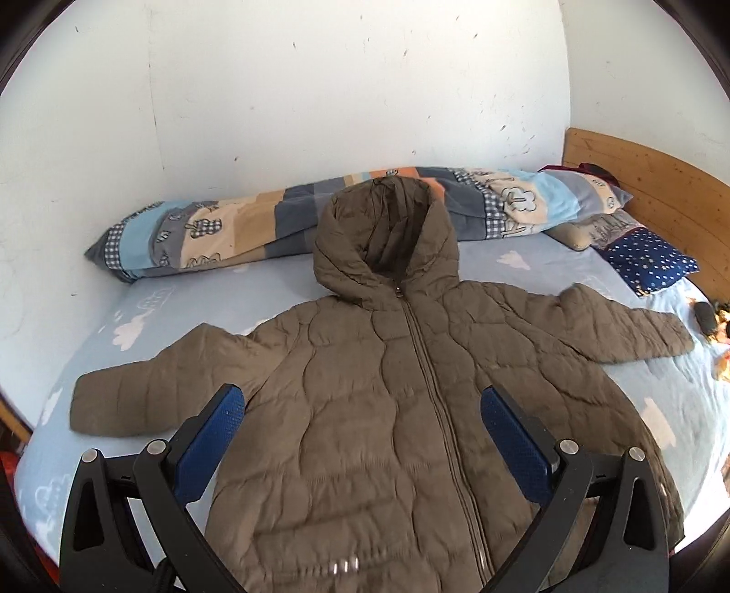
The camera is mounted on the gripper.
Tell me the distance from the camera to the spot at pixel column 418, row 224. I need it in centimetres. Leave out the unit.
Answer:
53.8
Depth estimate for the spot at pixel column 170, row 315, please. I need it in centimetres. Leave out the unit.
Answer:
54.4
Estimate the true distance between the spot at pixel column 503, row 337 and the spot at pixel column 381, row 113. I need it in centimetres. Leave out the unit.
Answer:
96.9
